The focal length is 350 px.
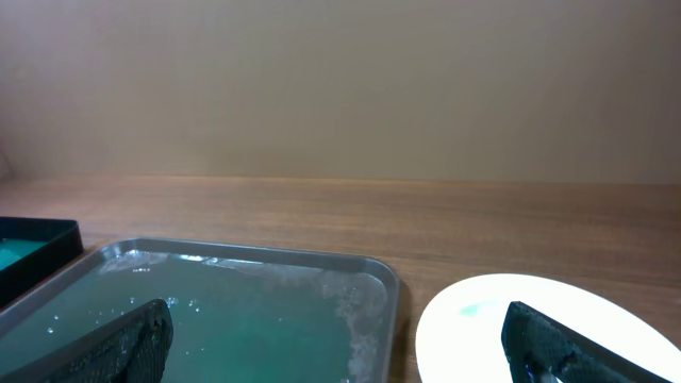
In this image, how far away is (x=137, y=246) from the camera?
478 millimetres

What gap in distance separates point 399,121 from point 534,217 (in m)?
0.252

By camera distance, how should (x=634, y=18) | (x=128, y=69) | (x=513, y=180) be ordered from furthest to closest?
(x=128, y=69) → (x=513, y=180) → (x=634, y=18)

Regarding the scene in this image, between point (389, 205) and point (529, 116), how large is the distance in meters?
0.257

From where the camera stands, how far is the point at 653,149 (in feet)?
1.688

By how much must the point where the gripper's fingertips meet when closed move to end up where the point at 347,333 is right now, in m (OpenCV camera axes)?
(0.009, 0.098, 0.225)

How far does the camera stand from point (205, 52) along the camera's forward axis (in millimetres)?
609

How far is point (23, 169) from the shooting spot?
84.6 cm

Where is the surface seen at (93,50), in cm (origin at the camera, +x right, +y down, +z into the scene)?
(-47.0, -26.9, 65.7)

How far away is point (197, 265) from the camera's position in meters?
0.435

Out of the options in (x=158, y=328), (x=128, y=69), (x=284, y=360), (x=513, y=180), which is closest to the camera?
(x=158, y=328)

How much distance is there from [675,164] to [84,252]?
2.891ft

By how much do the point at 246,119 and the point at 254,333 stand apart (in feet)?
1.401

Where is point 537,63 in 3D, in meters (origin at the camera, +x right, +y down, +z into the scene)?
(0.293, -0.185, 0.500)

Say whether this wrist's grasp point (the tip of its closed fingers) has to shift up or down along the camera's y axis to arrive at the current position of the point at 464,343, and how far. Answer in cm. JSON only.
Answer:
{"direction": "down", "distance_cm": 9.7}

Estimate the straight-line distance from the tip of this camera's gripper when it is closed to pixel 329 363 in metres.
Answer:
0.228

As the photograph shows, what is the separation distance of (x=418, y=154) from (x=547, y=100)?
0.209 meters

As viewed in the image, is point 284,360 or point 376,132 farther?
point 376,132

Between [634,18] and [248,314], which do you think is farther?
[634,18]

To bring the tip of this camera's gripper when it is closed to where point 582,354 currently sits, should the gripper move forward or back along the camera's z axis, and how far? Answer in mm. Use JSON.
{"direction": "back", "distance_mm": 29}

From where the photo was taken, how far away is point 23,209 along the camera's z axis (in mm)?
651

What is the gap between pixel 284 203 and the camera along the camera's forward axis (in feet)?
1.908

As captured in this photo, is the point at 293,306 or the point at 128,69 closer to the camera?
the point at 293,306

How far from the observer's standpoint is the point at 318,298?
1.198 feet

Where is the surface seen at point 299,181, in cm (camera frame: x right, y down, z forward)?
(-7.2, -1.7, 66.2)

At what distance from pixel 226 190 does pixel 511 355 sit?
61.5 cm

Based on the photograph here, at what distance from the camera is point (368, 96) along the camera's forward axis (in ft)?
1.890
